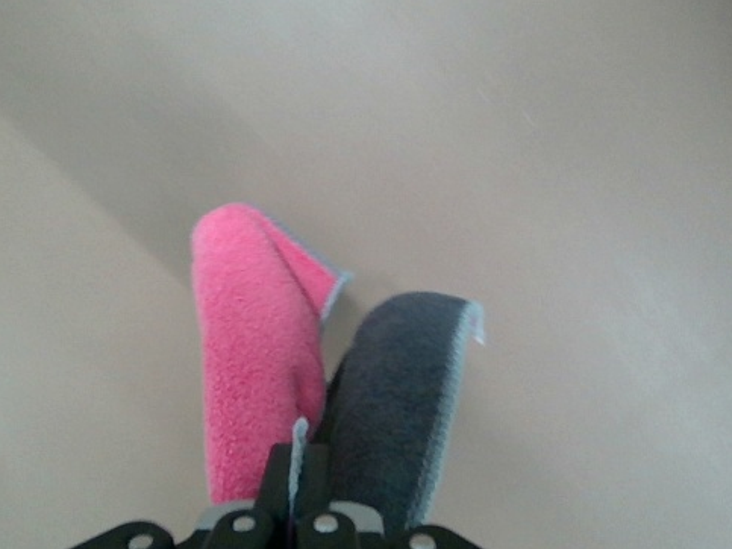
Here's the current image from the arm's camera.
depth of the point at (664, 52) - 44.1 centimetres.
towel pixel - (255, 357)
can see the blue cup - NO.
